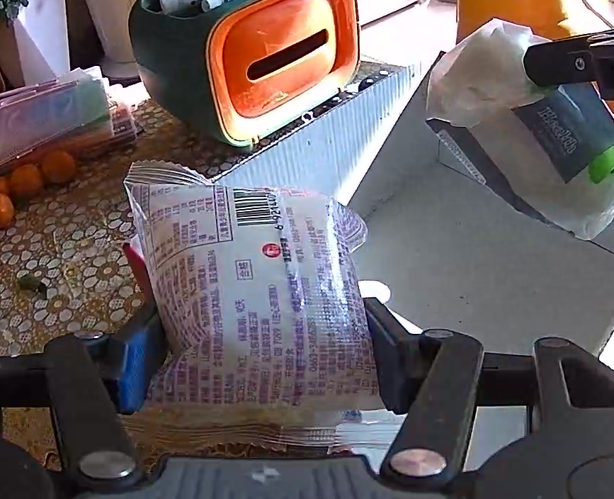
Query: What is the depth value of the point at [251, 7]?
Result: Approx. 40.4 cm.
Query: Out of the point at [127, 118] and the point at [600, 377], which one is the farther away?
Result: The point at [127, 118].
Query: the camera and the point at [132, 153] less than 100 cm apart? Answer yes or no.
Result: Yes.
